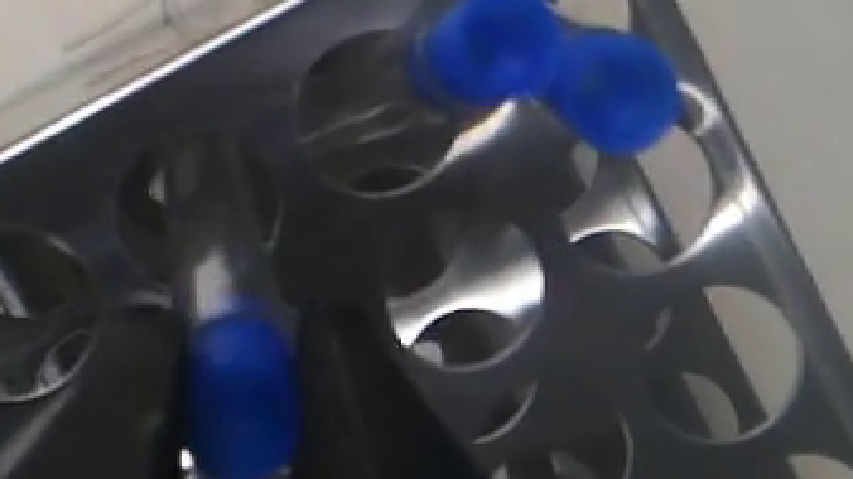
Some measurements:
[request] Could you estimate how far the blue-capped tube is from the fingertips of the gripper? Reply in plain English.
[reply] Looks like 0.7 cm.
